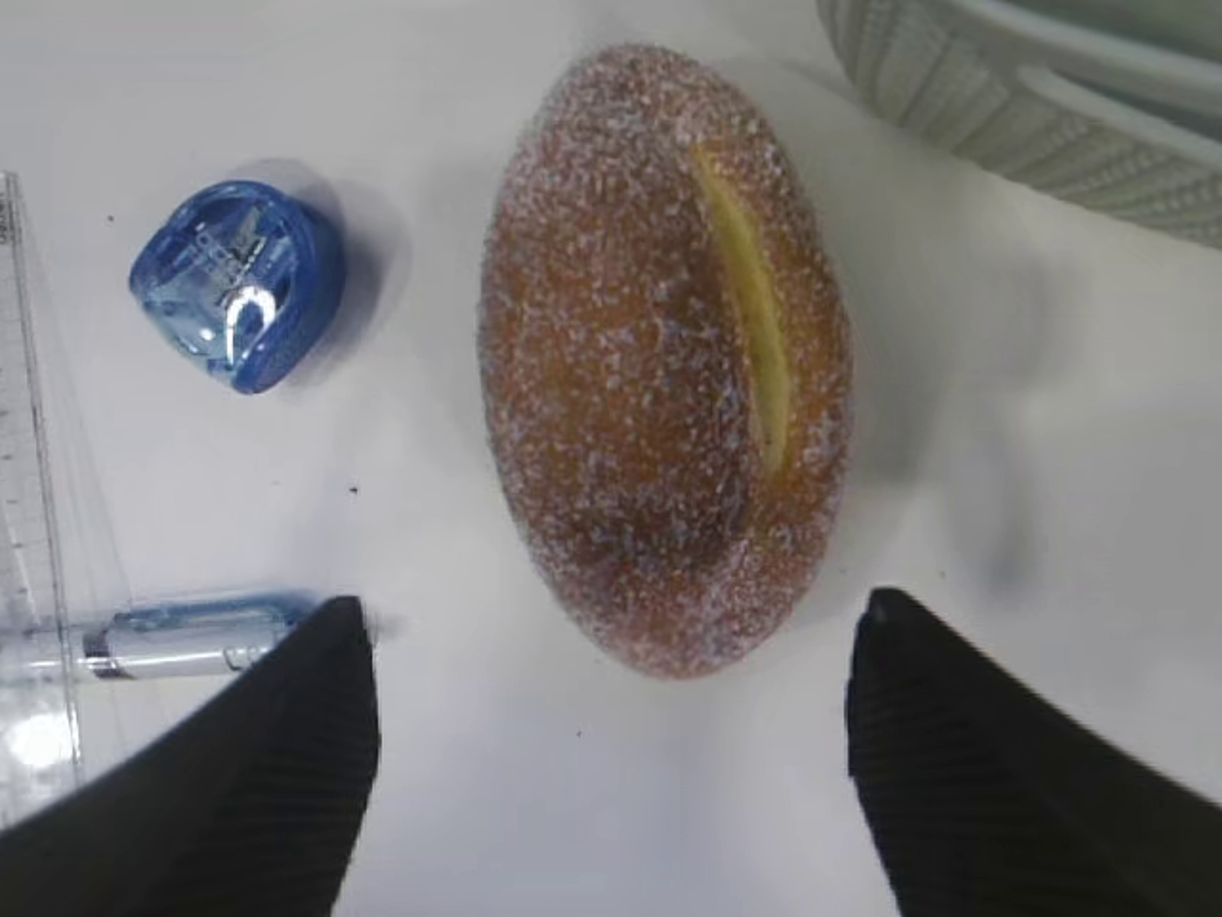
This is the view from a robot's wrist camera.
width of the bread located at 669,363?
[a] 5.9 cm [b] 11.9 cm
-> [a] 5.9 cm
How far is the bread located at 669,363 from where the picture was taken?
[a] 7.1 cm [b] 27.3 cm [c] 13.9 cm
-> [c] 13.9 cm
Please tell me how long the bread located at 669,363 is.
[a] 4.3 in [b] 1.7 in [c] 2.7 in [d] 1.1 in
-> [a] 4.3 in
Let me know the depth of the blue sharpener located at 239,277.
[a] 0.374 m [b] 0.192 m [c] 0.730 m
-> [b] 0.192 m
